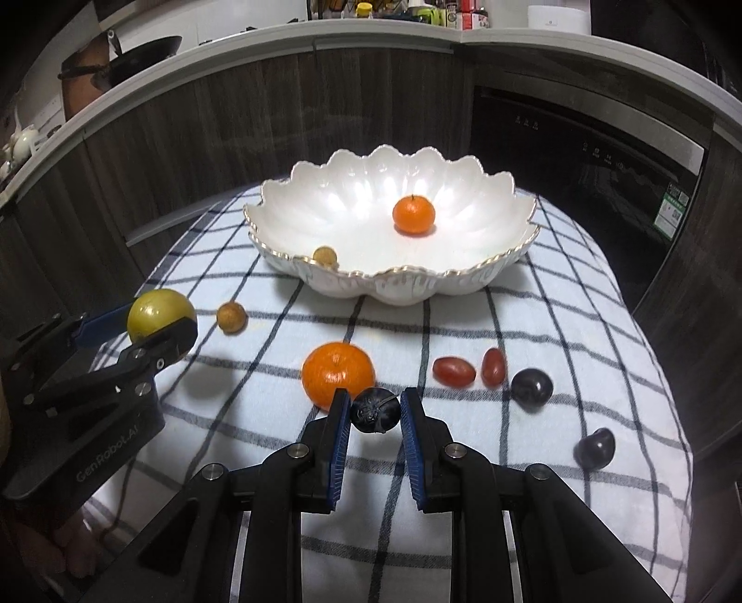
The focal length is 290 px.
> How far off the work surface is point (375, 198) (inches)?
About 0.6 inches
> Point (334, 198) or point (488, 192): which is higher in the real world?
Point (488, 192)
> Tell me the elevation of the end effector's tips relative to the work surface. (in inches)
About 1.9 inches
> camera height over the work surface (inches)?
About 6.6 inches
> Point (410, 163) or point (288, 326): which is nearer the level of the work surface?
Point (288, 326)
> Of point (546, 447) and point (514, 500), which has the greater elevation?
Point (514, 500)
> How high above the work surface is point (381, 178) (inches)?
About 1.5 inches
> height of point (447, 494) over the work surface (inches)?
About 3.6 inches
